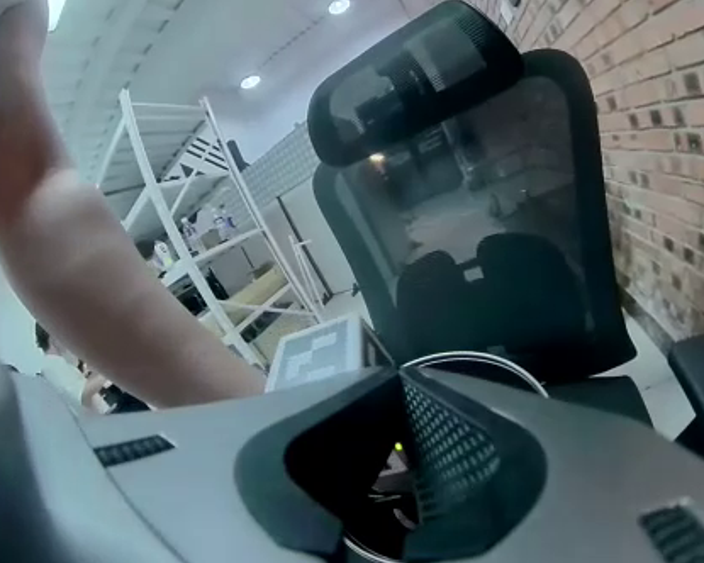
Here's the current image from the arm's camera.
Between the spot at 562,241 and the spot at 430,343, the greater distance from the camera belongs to the spot at 430,343.
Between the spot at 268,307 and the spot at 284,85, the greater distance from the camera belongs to the spot at 284,85.
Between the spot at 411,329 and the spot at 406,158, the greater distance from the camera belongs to the spot at 411,329.
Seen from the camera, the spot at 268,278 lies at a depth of 167.5 cm.
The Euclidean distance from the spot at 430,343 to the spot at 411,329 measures 4.5 cm.
